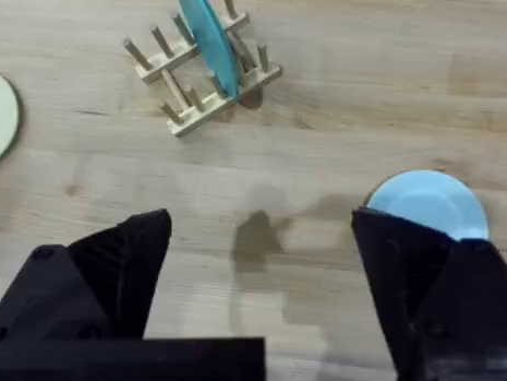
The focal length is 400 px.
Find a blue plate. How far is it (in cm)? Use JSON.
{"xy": [423, 202], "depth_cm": 38.2}
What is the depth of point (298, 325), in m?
0.39
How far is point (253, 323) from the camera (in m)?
0.39
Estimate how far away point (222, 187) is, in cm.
40.5
